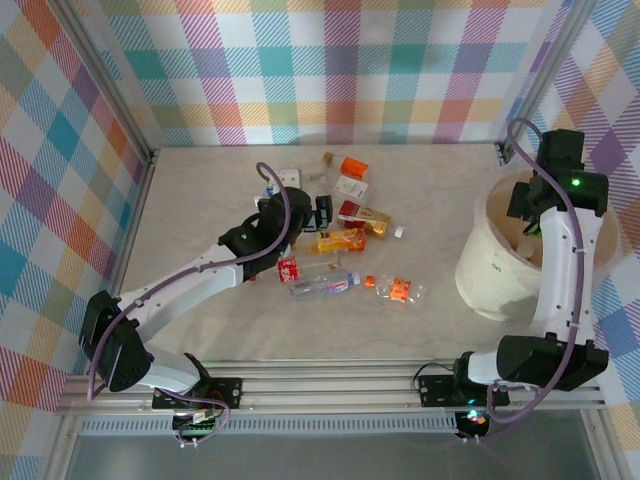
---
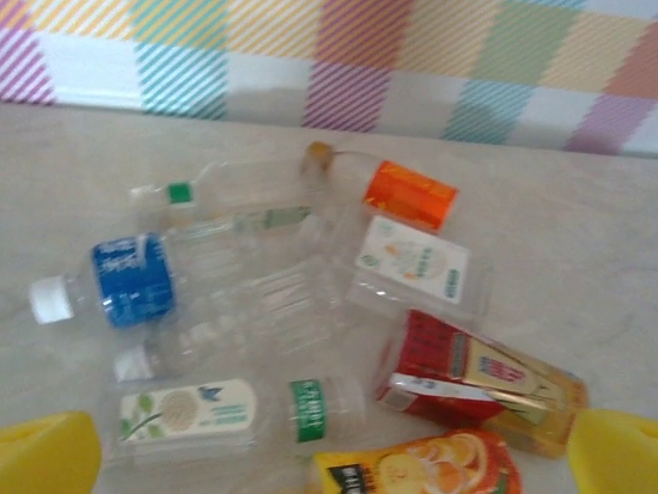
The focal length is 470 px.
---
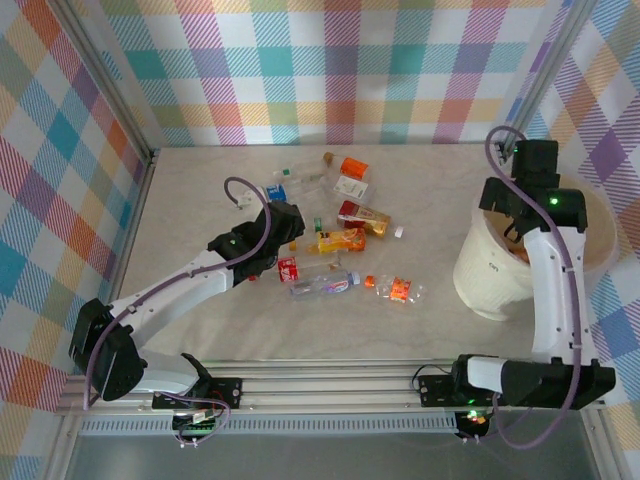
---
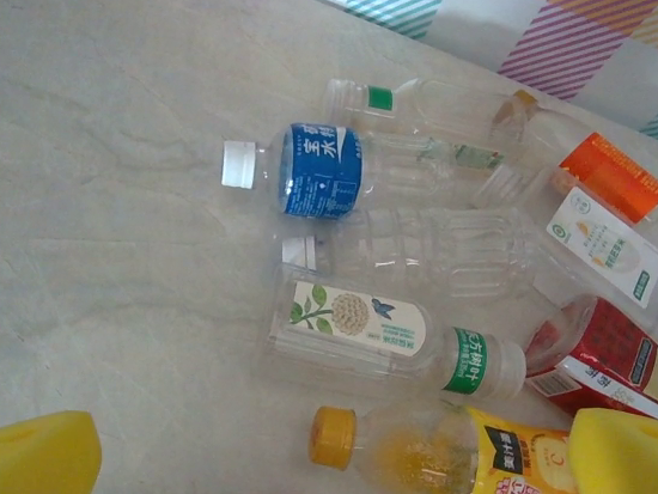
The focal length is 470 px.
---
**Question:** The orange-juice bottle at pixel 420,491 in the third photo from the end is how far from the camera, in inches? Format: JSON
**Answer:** {"value_in": 10.5}

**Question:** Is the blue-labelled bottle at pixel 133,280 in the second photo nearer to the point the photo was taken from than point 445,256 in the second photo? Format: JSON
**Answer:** {"value": true}

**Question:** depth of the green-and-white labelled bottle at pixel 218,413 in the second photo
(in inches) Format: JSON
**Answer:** {"value_in": 10.8}

